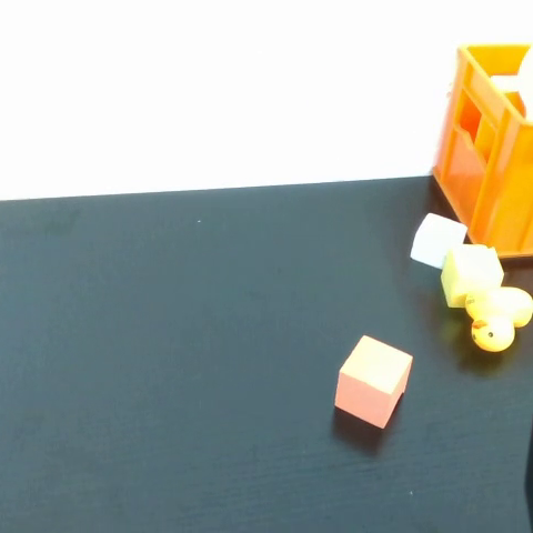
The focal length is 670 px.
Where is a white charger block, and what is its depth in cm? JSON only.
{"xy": [439, 233], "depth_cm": 55.7}
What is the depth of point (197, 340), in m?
0.483
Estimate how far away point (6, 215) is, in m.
0.575
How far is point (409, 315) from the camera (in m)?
0.517
